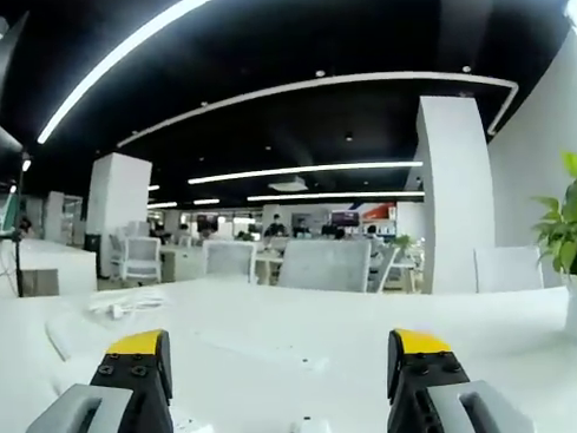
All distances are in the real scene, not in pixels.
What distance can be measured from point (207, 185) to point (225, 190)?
1.463 ft

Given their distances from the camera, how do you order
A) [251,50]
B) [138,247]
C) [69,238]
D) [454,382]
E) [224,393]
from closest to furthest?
[454,382], [224,393], [251,50], [138,247], [69,238]

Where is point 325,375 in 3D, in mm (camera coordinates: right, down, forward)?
(52, 217, 289)

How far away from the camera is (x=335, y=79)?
226.8 cm

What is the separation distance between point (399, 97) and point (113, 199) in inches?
181.23

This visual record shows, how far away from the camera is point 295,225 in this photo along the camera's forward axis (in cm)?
438.3

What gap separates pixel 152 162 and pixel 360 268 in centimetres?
500.2

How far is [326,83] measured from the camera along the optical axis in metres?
2.34

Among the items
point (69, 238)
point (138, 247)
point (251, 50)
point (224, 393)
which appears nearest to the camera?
point (224, 393)

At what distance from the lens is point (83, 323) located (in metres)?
0.34

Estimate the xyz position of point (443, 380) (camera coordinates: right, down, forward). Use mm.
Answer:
(58, 59, 64)

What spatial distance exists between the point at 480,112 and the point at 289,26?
244.9 cm

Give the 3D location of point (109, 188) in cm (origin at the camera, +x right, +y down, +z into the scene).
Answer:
(-309.2, -52.9, 350.0)

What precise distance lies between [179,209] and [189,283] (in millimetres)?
4280

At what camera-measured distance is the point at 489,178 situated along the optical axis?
1.99m

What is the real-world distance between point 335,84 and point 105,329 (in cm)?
290.0

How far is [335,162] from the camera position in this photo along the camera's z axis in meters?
4.24

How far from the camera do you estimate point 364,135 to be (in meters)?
3.43

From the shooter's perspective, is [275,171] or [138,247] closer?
[138,247]

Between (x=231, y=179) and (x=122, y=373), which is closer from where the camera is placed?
(x=122, y=373)

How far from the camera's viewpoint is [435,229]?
7.288 feet

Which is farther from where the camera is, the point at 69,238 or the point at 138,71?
the point at 69,238

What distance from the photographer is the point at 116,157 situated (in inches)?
144.75
